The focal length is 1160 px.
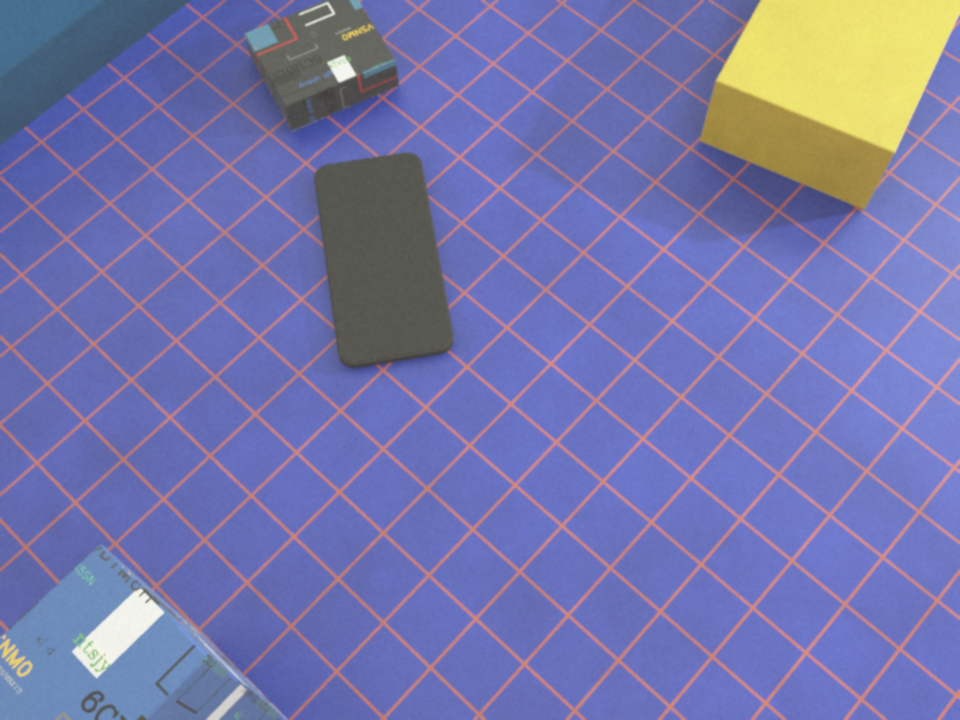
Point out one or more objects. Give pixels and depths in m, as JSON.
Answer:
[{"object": "box", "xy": [322, 60], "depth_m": 0.795}]

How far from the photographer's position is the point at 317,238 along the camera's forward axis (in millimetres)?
769

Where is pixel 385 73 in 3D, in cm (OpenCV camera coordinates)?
(-6.5, -19.8, 80.2)

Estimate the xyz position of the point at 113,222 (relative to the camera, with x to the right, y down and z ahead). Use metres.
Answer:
(-0.246, -0.092, 0.777)

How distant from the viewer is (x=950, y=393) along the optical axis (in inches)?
28.17

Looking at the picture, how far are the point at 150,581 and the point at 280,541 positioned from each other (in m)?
0.078

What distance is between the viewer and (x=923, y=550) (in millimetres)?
674

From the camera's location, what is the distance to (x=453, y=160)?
794 millimetres

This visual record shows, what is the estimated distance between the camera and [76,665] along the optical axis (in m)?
0.460

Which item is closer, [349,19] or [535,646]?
[535,646]

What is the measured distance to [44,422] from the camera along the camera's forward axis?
0.716 m

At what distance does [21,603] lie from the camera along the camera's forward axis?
0.669 metres

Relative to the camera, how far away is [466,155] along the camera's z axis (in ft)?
2.609

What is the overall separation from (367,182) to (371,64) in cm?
8.4

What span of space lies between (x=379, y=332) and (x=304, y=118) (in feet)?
0.573

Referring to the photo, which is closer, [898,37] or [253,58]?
[898,37]

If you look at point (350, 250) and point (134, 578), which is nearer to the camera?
point (134, 578)

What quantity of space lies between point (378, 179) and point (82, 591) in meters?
0.386
